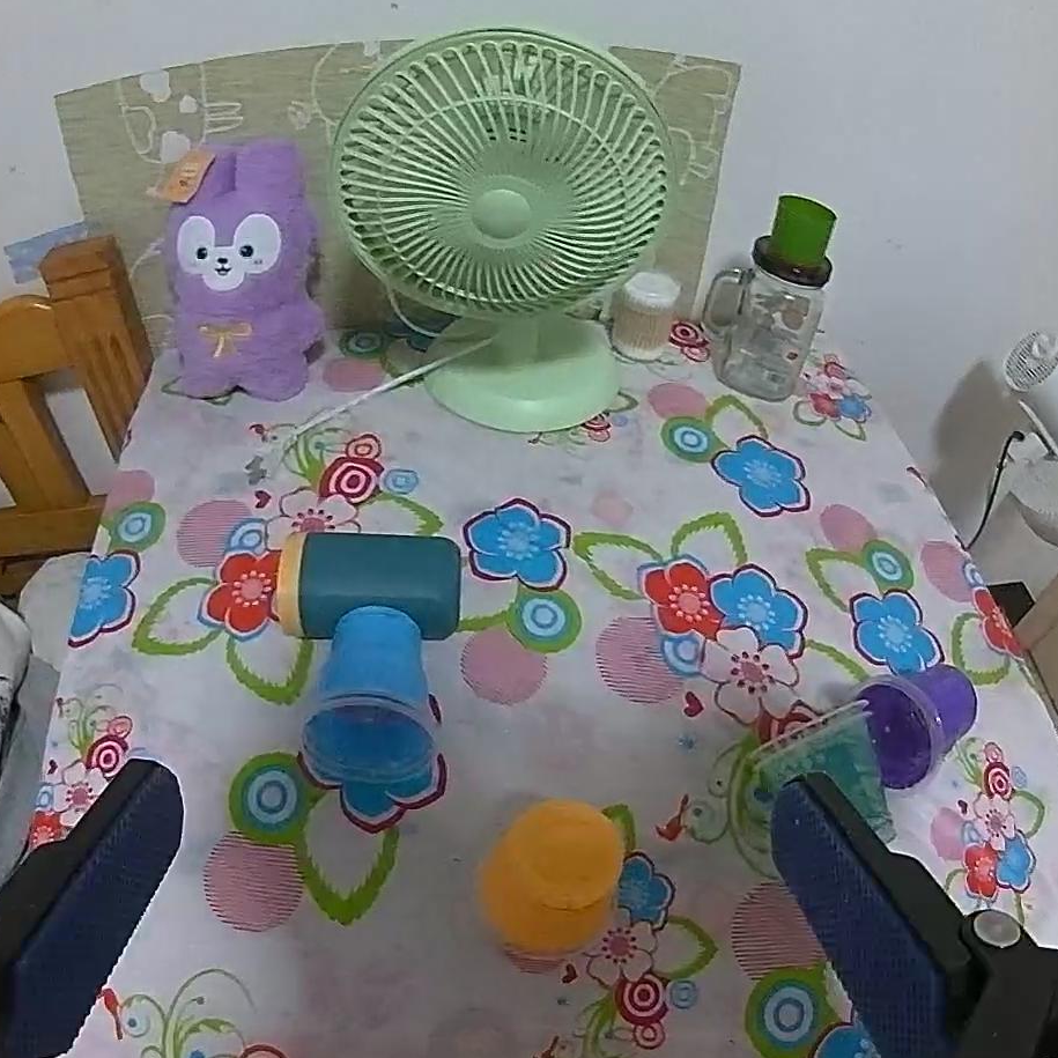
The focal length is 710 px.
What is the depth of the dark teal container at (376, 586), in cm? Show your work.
Actual size: about 10.9 cm
Edges: (278, 586), (460, 586)
Size in the image = 460 - 278 = 182 px
Depth = focal length * actual size / size in the image = 710 * 10.9 / 182 = 42.5 cm
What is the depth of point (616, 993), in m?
0.316
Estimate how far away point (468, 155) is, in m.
0.362
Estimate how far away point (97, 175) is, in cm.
50.5
